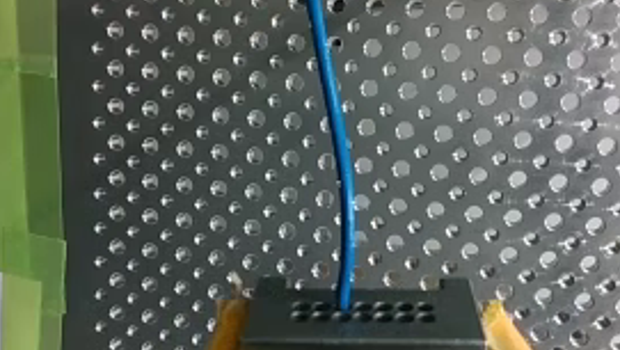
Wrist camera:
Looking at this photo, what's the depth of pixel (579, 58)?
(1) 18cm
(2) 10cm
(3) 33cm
(3) 33cm
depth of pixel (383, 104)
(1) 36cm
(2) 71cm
(1) 36cm
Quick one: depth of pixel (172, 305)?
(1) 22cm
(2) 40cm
(2) 40cm
